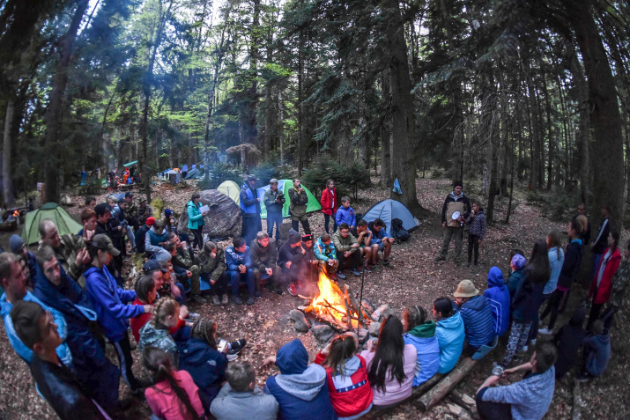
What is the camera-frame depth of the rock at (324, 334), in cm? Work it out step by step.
Edges: (316, 325), (327, 341)
True size across the view ≈ 30.7 cm
Size in the image = √((327 − 316)² + (341 − 325)²) = 19 px
Focal length ≈ 340 px
Distance from the camera = focal length × true size ÷ size in the image = 340 × 30.7 ÷ 19 = 549.4 cm
